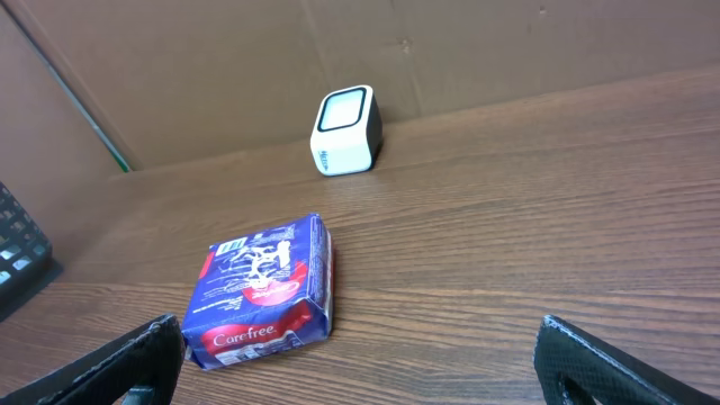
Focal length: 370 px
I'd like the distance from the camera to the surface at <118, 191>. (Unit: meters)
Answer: 0.862 meters
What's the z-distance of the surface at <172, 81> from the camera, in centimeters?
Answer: 77.3 centimeters
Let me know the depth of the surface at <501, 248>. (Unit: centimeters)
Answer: 33.0 centimeters
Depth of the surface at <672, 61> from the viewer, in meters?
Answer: 0.479 meters
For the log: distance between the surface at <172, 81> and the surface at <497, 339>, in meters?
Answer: 0.795 meters
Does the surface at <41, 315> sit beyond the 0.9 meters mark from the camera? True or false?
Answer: false
